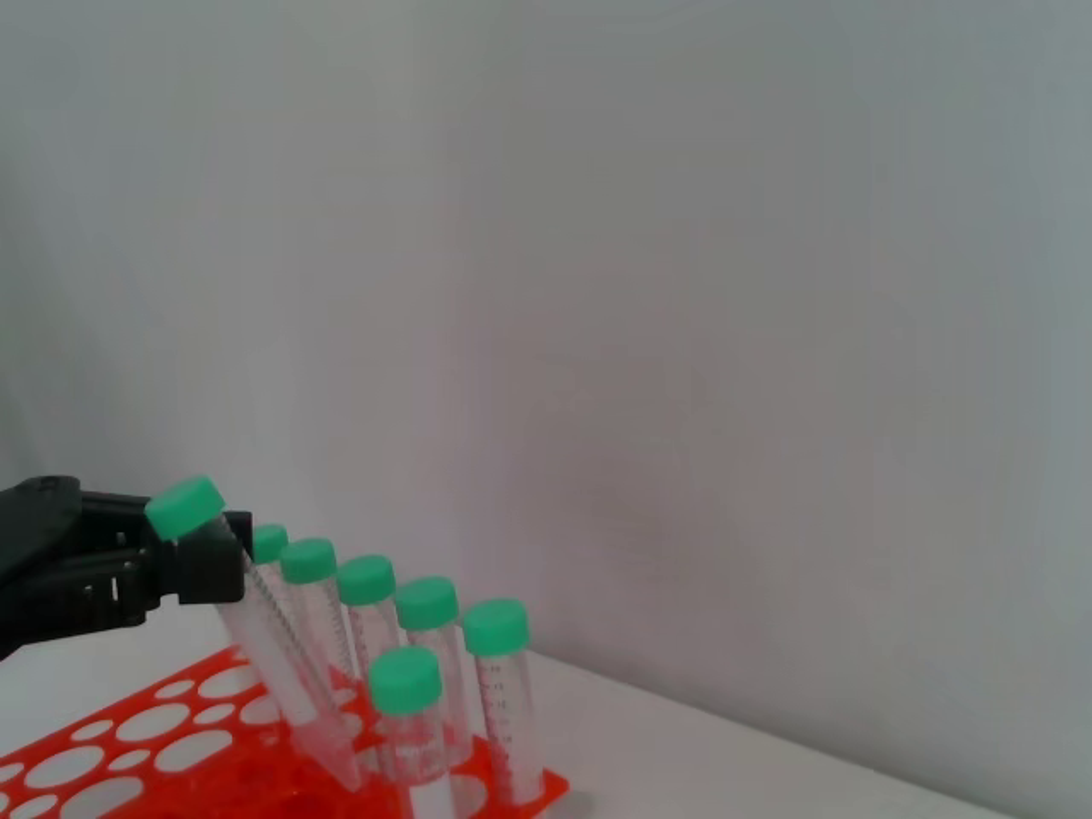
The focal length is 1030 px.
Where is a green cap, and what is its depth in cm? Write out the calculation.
Pixel: (180, 511)
Endpoints: (173, 488), (196, 527)
Span in the image = sqrt((196 - 173)^2 + (527 - 488)^2) = 45 px
Real span: about 1.5 cm
Depth = focal length * real span / span in the image = 1030 * 1.5 / 45 = 34.3 cm
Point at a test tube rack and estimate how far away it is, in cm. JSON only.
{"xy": [217, 760], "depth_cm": 44.2}
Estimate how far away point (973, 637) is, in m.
0.414
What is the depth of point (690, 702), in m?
0.526
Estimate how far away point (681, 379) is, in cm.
45.9
